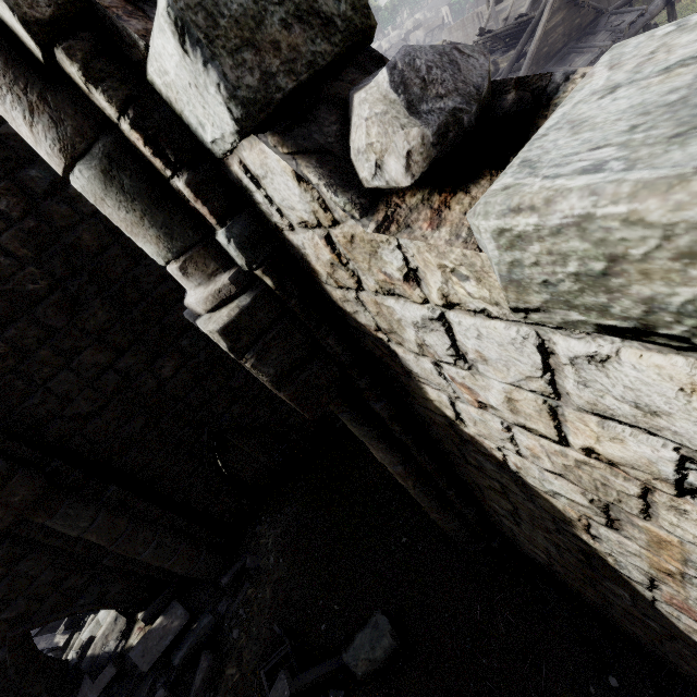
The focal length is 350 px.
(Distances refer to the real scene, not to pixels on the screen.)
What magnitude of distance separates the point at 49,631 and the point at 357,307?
47.4ft

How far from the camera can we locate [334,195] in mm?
1499

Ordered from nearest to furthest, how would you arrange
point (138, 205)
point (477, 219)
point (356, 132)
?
point (477, 219) → point (356, 132) → point (138, 205)

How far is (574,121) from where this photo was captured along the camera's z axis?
972 mm

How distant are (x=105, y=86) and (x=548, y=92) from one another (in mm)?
1972

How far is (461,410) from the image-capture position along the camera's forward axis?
8.14ft

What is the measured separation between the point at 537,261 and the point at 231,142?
1472 mm

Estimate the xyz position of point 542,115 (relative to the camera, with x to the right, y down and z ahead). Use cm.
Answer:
(68, -81, 122)

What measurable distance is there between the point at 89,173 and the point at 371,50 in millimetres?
1718

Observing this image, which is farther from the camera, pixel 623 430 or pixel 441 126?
pixel 623 430

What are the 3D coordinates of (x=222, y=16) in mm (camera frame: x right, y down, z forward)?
(-458, -1208, 1270)

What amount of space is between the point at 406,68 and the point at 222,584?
366 inches

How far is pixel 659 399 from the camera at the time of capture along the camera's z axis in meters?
1.09

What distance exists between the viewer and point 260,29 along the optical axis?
1.35m

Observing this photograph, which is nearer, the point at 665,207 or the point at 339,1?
the point at 665,207

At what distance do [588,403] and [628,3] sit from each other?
122ft

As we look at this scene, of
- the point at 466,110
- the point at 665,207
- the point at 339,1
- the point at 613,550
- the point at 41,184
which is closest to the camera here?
the point at 665,207

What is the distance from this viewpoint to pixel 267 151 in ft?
4.98

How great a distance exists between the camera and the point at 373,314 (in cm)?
219

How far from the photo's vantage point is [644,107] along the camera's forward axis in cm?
84

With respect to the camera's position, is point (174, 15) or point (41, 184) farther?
point (41, 184)

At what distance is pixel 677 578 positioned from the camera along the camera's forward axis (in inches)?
82.3

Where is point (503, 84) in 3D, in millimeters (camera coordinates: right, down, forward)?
(614, -1046, 1380)
